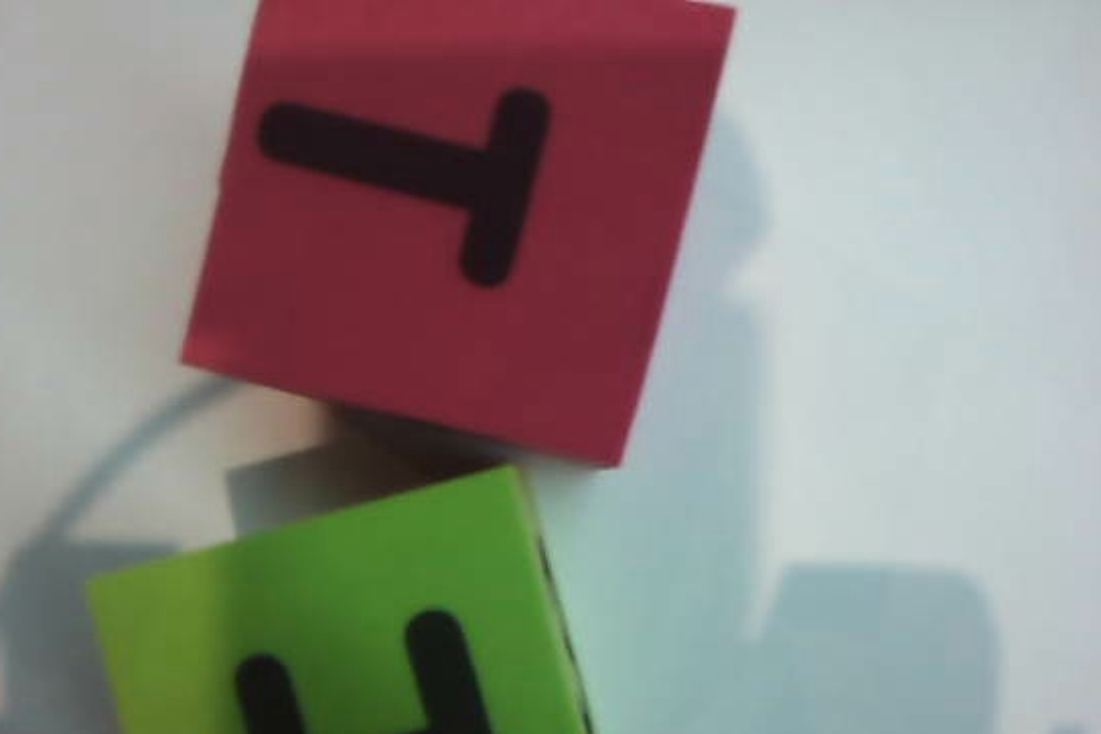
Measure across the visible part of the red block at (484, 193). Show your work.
Real size ≈ 5.0 cm
Edge pixels: (231, 134), (677, 239)
Size in the image = √((677 − 231)² + (239 − 134)²) = 458 px
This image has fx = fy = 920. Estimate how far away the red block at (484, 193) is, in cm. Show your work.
Distance from the camera = focal length × real size / size in the image = 920 × 5.0 / 458 = 10.0 cm
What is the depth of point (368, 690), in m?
0.103
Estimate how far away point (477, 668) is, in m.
0.102
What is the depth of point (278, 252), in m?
0.103
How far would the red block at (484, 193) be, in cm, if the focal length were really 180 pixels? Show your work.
Distance from the camera = focal length × real size / size in the image = 180 × 5.0 / 458 = 2.0 cm
